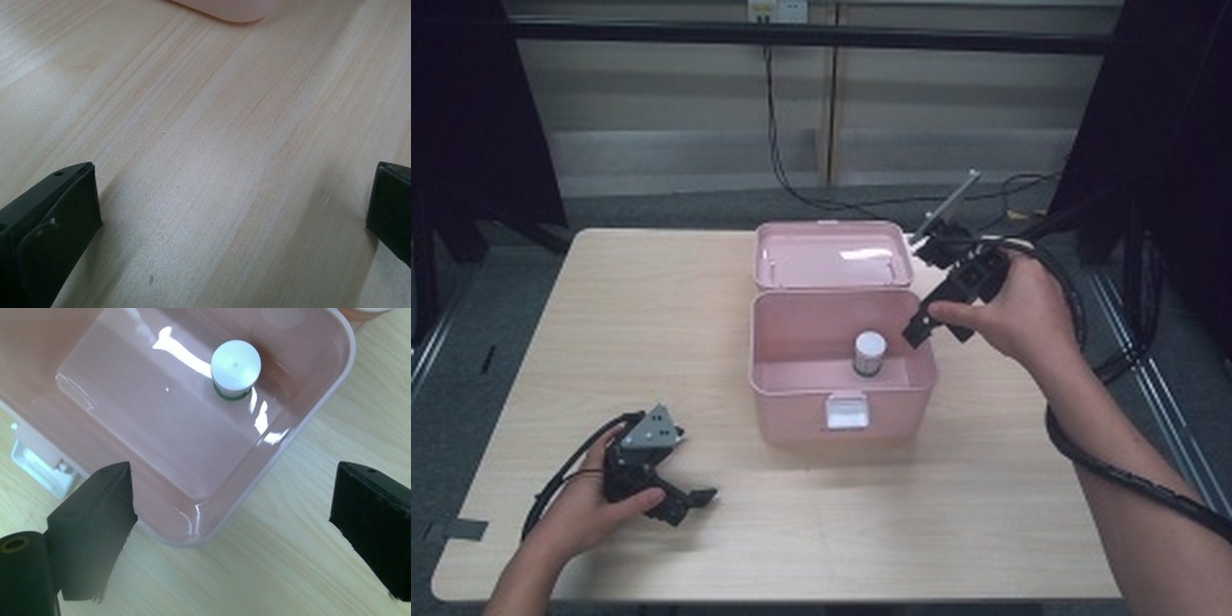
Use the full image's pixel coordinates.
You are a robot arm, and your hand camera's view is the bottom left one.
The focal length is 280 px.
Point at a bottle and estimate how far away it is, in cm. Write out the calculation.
Pixel: (234, 367)
Endpoints: (211, 370), (261, 370)
Span in pixels = 261 − 211 = 50 px
True span ≈ 4.0 cm
Depth = focal length × true span ÷ span in pixels = 280 × 4.0 ÷ 50 = 22.4 cm
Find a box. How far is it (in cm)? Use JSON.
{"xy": [148, 445], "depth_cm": 28.1}
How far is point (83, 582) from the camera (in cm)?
6.7
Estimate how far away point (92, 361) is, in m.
0.28
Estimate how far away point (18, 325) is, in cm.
22.0
